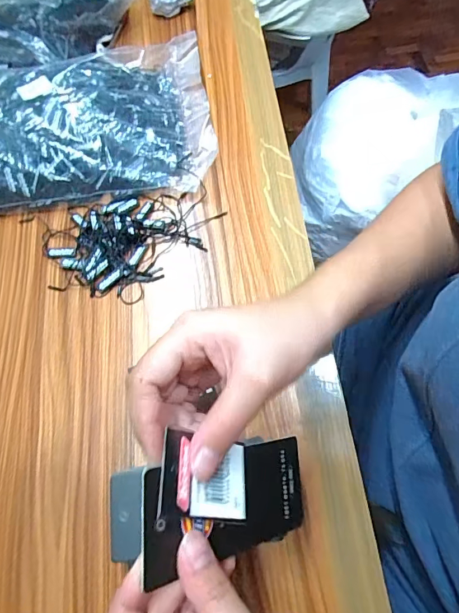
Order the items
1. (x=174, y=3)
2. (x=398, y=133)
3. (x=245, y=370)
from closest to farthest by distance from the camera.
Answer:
(x=245, y=370), (x=174, y=3), (x=398, y=133)

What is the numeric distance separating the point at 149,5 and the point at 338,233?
2.157ft

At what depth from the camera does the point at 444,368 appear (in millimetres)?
224

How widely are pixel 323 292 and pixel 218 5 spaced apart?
464 mm

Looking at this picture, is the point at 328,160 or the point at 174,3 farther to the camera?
the point at 328,160

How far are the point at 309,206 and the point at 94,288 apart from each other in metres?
0.741

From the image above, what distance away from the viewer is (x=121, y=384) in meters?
0.323

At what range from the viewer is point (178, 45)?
416 mm

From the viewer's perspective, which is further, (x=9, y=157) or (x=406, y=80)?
(x=406, y=80)

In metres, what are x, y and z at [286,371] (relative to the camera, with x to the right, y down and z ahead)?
(0.029, 0.032, 0.211)

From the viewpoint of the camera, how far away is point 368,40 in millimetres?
1754

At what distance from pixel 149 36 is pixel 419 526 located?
58.3cm

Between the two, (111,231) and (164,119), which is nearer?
(111,231)

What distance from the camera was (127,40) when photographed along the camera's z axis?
1.560 feet

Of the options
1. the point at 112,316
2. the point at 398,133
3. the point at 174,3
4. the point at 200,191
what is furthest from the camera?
the point at 398,133

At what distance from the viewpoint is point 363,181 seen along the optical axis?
92.5 centimetres

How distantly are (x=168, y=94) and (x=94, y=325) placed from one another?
0.845ft

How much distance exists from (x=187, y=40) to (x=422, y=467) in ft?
1.494

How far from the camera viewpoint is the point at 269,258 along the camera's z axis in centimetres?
36.2

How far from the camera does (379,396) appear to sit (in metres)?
0.390

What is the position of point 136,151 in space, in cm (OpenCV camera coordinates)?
(-9.2, -15.3, 37.5)

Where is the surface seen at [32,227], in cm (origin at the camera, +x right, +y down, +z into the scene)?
(-19.3, -7.7, 37.3)

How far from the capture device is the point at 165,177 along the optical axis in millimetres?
375
